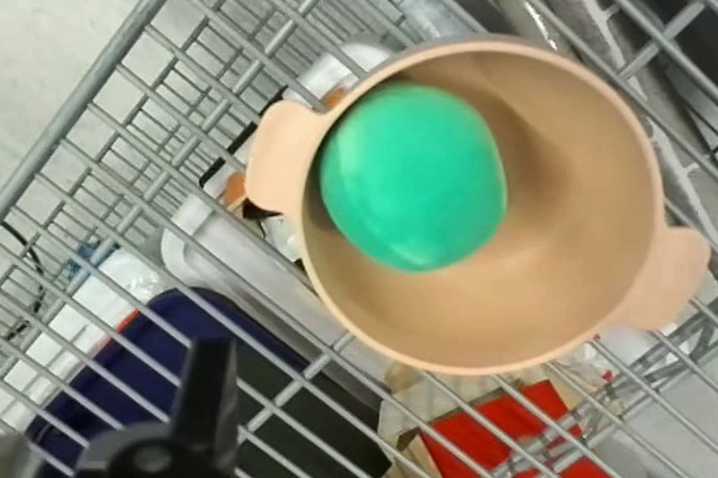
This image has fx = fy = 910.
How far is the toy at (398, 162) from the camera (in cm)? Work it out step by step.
Physical span ≈ 5.8 cm
Edge pixels: (346, 116), (486, 242)
Apparent span = sqrt((486 - 346)^2 + (242 - 116)^2) = 188 px
Depth = focal length * physical span / apparent span = 910 * 5.8 / 188 = 28.1 cm
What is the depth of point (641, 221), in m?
0.266
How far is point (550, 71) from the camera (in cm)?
27.1
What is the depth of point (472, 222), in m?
0.278
